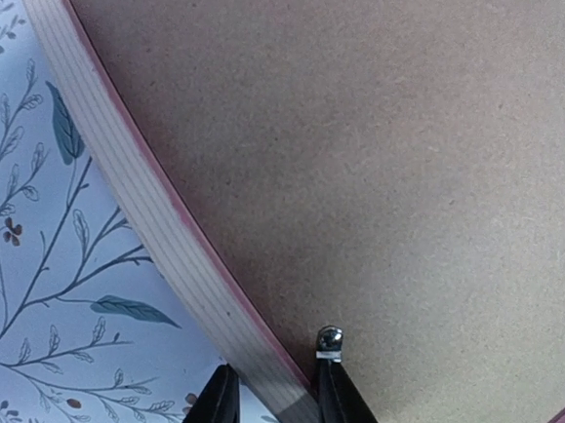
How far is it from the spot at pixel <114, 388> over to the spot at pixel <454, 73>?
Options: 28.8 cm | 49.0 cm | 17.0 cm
17.0 cm
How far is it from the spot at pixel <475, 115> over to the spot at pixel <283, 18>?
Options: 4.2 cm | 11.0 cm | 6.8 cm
6.8 cm
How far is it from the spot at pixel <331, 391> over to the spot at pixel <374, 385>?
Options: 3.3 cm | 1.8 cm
3.3 cm
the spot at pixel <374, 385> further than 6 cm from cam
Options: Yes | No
Yes
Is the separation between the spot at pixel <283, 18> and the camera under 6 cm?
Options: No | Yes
No
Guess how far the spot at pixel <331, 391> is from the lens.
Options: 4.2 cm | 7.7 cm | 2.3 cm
7.7 cm
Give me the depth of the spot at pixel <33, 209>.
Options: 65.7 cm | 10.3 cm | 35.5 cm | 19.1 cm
10.3 cm
